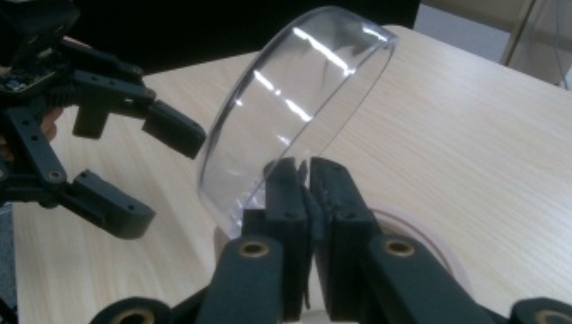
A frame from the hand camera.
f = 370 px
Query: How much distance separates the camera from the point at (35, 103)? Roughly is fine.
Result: 19 cm
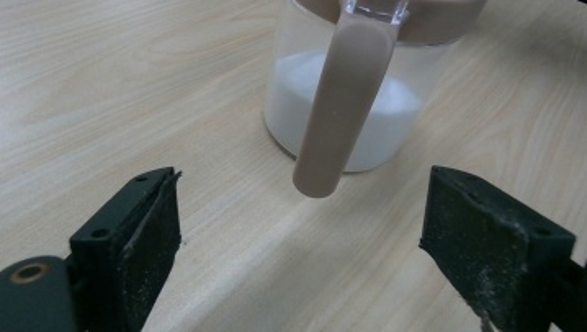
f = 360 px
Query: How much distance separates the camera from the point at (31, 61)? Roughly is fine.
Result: 20 cm
